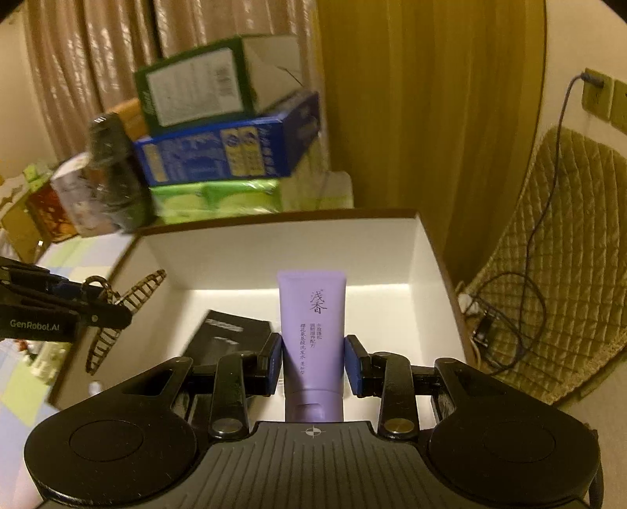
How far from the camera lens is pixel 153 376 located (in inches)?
2.93

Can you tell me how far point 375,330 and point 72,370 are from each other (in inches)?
12.76

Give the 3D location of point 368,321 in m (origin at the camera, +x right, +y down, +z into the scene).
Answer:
(0.066, 0.058, 0.334)

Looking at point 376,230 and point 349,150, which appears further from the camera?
point 349,150

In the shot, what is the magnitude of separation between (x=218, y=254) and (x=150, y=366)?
16.6cm

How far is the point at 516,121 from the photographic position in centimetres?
47.8

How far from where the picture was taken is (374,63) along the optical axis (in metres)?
0.443

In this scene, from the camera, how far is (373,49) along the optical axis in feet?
1.388

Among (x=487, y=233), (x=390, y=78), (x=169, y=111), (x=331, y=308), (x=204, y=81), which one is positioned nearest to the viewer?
(x=331, y=308)

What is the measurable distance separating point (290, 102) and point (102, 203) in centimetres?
42.0

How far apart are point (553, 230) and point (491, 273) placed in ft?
0.779

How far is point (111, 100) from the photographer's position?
112.2 cm

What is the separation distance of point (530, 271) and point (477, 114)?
0.350 meters

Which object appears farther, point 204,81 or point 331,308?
point 204,81

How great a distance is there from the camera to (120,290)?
11.18 inches

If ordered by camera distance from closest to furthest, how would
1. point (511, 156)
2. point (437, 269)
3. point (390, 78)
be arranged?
point (437, 269), point (390, 78), point (511, 156)

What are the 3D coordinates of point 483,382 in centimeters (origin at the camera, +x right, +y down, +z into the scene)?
(5.0, 3.3, 7.1)

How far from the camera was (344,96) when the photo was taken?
0.497m

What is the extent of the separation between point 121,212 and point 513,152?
869 millimetres

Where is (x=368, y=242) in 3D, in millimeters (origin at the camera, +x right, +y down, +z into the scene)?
(63, -32, 321)

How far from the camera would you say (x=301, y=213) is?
0.998 feet

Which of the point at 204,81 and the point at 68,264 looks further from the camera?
the point at 68,264

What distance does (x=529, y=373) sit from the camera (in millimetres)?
454
